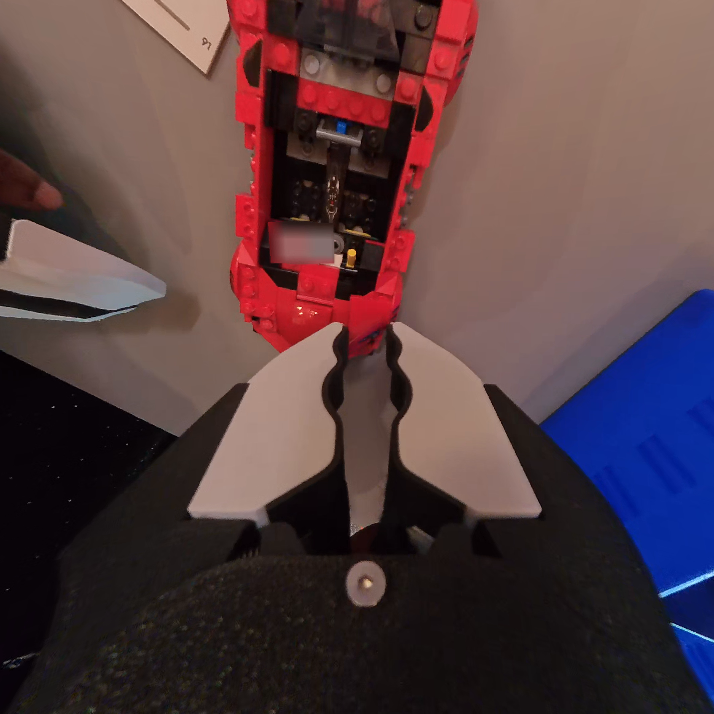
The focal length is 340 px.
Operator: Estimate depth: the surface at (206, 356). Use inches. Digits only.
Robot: 7.8
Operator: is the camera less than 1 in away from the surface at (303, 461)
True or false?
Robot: False
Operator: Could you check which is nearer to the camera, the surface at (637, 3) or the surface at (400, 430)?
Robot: surface at (400, 430)
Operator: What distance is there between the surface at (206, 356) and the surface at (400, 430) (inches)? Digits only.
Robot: 6.0
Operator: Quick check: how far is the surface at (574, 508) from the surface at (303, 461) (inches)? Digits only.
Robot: 2.1
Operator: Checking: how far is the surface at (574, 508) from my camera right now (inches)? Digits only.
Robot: 2.5
